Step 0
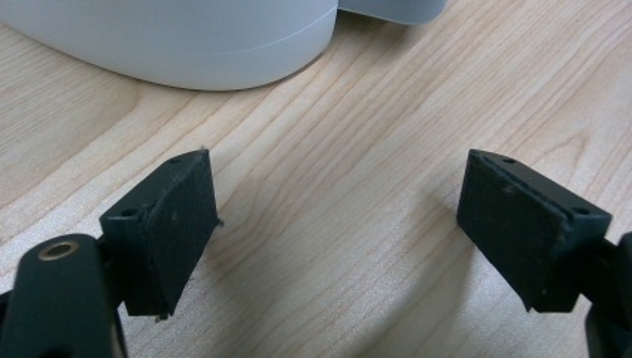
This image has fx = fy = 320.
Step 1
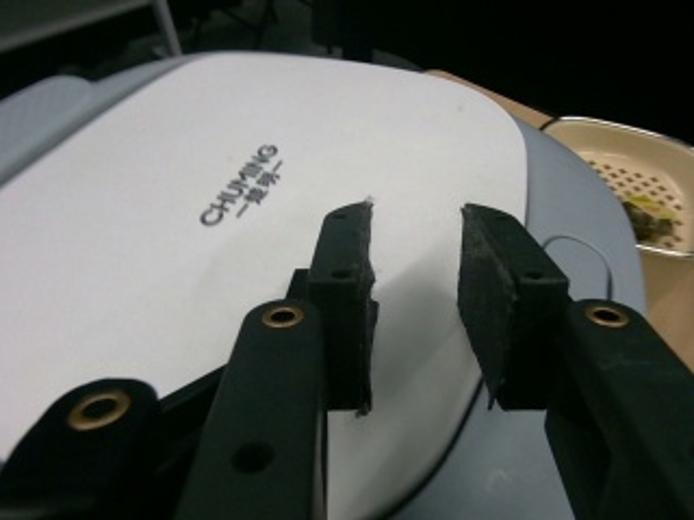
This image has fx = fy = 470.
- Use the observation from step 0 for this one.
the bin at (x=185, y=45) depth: 0.100 m.
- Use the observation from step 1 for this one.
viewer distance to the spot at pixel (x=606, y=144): 0.376 m.
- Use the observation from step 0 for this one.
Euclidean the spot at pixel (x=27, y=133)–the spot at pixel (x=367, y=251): 0.124 m.
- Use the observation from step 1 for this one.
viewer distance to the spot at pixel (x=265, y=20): 2.102 m.
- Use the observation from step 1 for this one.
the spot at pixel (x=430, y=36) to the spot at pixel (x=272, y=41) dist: 0.906 m.
